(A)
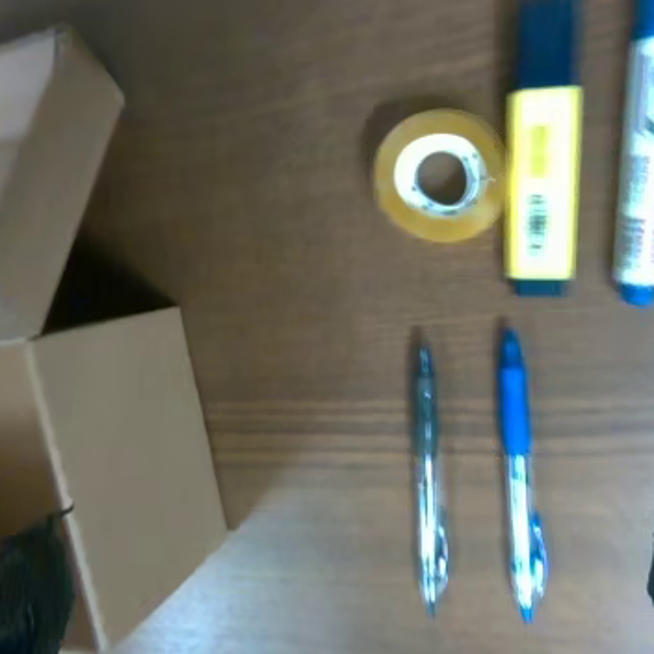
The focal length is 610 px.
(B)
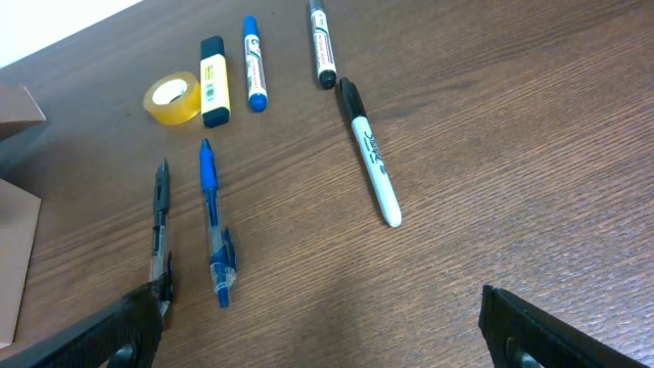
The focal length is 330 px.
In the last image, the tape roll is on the left.
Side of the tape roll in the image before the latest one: right.
